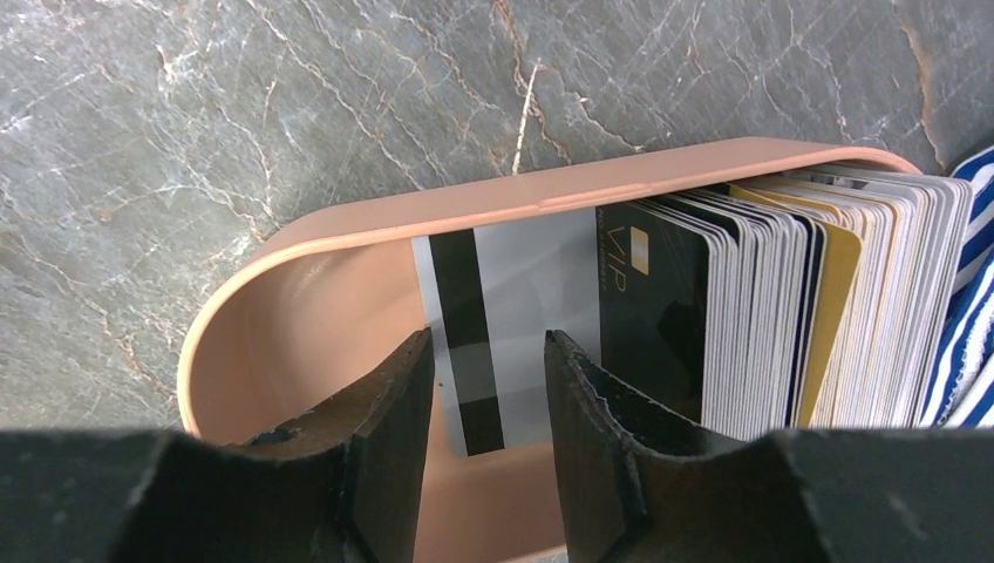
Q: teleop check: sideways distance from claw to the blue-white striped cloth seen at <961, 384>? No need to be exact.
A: right 6 in
